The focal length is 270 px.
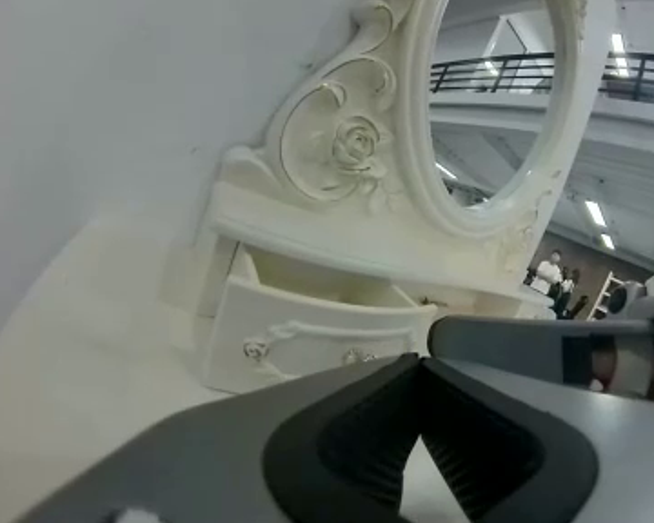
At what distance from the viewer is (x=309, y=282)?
0.254m

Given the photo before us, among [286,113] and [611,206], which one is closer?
[286,113]

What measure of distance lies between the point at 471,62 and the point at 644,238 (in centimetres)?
443.5

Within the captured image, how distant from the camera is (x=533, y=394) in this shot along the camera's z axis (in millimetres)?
64

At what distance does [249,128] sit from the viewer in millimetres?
299

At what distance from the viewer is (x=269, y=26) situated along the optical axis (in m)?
0.253

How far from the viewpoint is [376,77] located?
0.279 m

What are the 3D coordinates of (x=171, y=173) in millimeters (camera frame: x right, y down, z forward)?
(-173, -89, 291)

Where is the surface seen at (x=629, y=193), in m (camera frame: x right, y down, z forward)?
(4.201, -0.884, 2.249)

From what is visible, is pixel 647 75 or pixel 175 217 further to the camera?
pixel 647 75

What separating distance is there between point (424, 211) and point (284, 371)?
1.051 ft

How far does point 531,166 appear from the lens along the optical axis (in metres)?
0.511

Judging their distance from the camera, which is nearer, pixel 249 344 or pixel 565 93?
pixel 249 344

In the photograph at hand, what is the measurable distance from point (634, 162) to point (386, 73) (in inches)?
155.61

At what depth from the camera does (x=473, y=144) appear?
3.372 m

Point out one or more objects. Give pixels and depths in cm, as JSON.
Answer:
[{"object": "open drawer", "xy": [313, 325], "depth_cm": 16.7}]

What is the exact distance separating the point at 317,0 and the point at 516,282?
773 mm

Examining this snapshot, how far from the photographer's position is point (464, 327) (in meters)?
0.120
